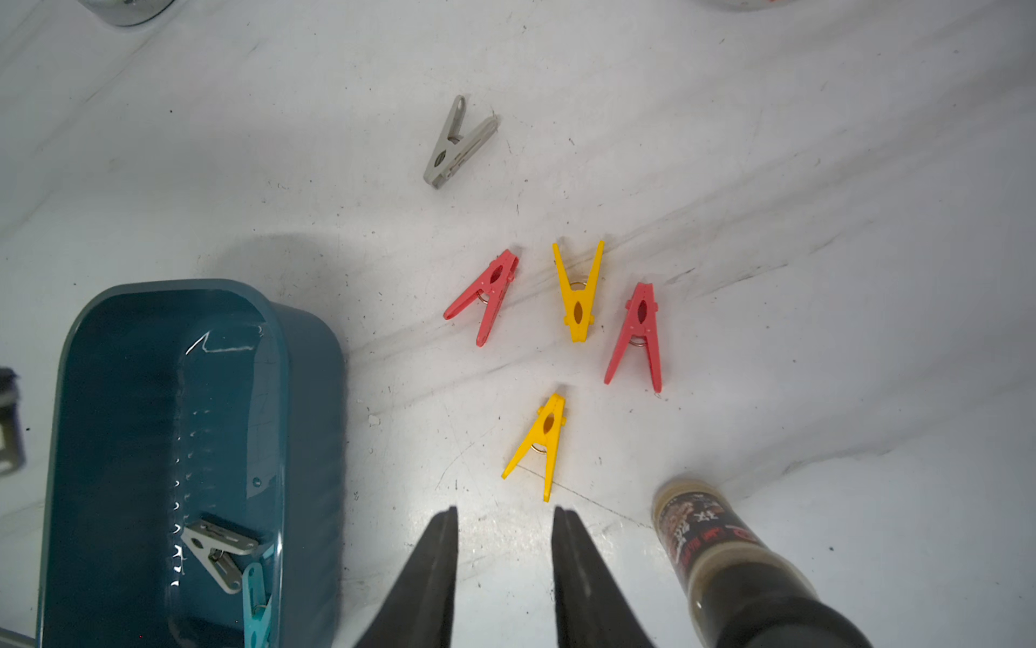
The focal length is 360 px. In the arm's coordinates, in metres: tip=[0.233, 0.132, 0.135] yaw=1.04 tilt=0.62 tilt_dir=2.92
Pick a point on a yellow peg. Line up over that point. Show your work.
Yellow peg: pixel (541, 443)
Spot straight below the gripper: (550, 446)
Offset right in the image: about -0.005 m
Offset up in the image: about 0.001 m
Image right, in the arm's axes = (cos(yaw), sin(yaw)) = (cos(1.04), sin(1.04)) = (0.506, 0.862)
Image up, in the arm's axes = (-sin(yaw), cos(yaw)) = (-0.862, 0.506)
Move = offset right * image right + offset up * image up = -0.005 * (0.506, 0.862) + 0.001 * (-0.862, 0.506) = (-0.003, -0.004) m
Goal = tip + move = (0.233, 0.132) + (-0.003, -0.004) = (0.230, 0.128) m
Distance to move = sqrt((-0.003)^2 + (-0.004)^2) = 0.005 m
Lined up already (within 0.02 m)? 0.005 < 0.02, so yes
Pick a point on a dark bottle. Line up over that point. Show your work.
Dark bottle: pixel (723, 560)
Spot straight below the gripper: (550, 446)
Offset right in the image: about 0.065 m
Offset up in the image: about -0.021 m
Image right, in the arm's axes = (cos(yaw), sin(yaw)) = (cos(1.04), sin(1.04)) = (0.506, 0.862)
Image up, in the arm's axes = (-sin(yaw), cos(yaw)) = (-0.862, 0.506)
Move = offset right * image right + offset up * image up = 0.065 * (0.506, 0.862) + (-0.021) * (-0.862, 0.506) = (0.051, 0.045) m
Goal = tip + move = (0.233, 0.132) + (0.051, 0.045) = (0.284, 0.177) m
Distance to move = sqrt(0.051^2 + 0.045^2) = 0.068 m
Lined up already (within 0.02 m)? 0.068 >= 0.02, so no
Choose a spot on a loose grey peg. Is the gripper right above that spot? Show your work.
Loose grey peg: pixel (456, 146)
Spot straight below the gripper: (550, 446)
Offset right in the image: about -0.061 m
Offset up in the image: about 0.174 m
Image right, in the arm's axes = (cos(yaw), sin(yaw)) = (cos(1.04), sin(1.04)) = (0.506, 0.862)
Image up, in the arm's axes = (-sin(yaw), cos(yaw)) = (-0.862, 0.506)
Move = offset right * image right + offset up * image up = -0.061 * (0.506, 0.862) + 0.174 * (-0.862, 0.506) = (-0.181, 0.035) m
Goal = tip + move = (0.233, 0.132) + (-0.181, 0.035) = (0.052, 0.167) m
Distance to move = sqrt((-0.181)^2 + 0.035^2) = 0.184 m
Lined up (within 0.02 m)? 0.184 >= 0.02, so no
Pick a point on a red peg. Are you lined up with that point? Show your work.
Red peg: pixel (487, 297)
Spot straight below the gripper: (550, 446)
Offset right in the image: about -0.040 m
Offset up in the image: about 0.082 m
Image right, in the arm's axes = (cos(yaw), sin(yaw)) = (cos(1.04), sin(1.04)) = (0.506, 0.862)
Image up, in the arm's axes = (-sin(yaw), cos(yaw)) = (-0.862, 0.506)
Move = offset right * image right + offset up * image up = -0.040 * (0.506, 0.862) + 0.082 * (-0.862, 0.506) = (-0.091, 0.007) m
Goal = tip + move = (0.233, 0.132) + (-0.091, 0.007) = (0.142, 0.139) m
Distance to move = sqrt((-0.091)^2 + 0.007^2) = 0.091 m
Lined up (within 0.02 m)? 0.091 >= 0.02, so no
